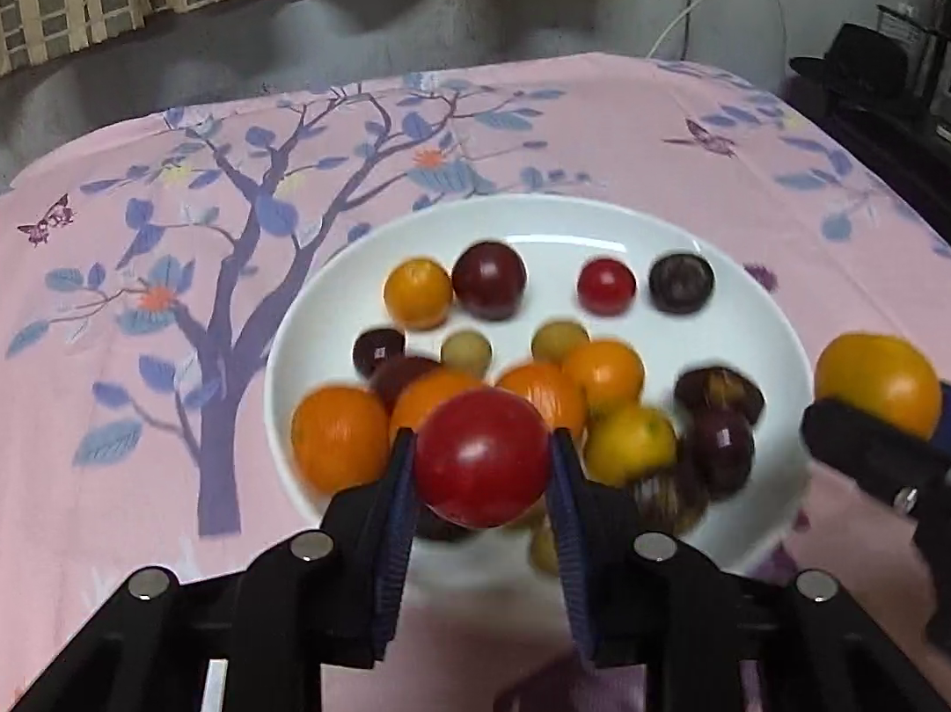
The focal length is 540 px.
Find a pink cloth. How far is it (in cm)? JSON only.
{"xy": [65, 430], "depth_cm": 22.9}
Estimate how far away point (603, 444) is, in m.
0.197
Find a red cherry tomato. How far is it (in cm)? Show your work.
Position in the image: (480, 449)
Edges: (481, 388), (481, 527)
Size in the image = 527 - 388 = 139 px
Actual size: about 2.9 cm
Depth = focal length * actual size / size in the image = 540 * 2.9 / 139 = 11.3 cm
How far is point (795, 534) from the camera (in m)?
0.199
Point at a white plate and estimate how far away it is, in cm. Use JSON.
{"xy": [480, 580], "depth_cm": 18.6}
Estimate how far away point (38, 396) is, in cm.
24.1
